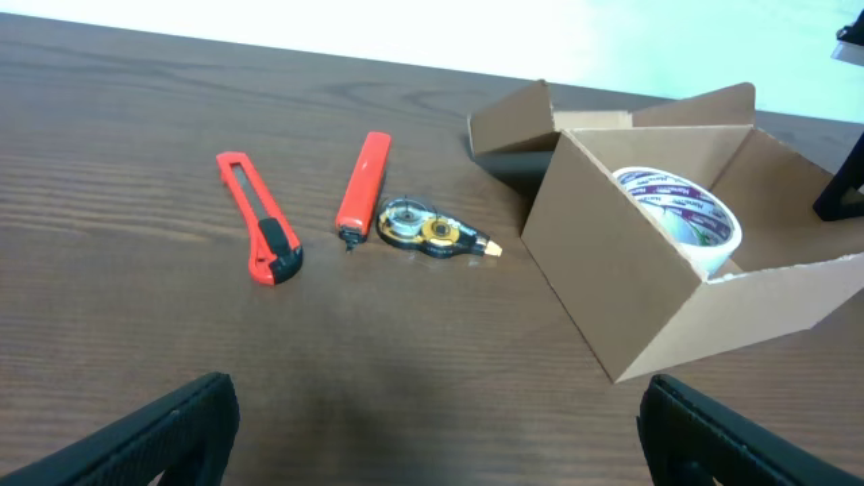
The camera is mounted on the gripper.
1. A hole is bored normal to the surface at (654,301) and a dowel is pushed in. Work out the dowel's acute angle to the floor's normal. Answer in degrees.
86 deg
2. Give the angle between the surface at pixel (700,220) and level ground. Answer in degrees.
76 deg
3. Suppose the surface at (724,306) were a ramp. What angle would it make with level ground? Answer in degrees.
89 deg
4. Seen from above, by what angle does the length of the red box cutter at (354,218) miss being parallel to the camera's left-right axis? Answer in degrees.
83 deg
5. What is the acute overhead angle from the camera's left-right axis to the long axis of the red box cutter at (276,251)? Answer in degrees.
62 deg
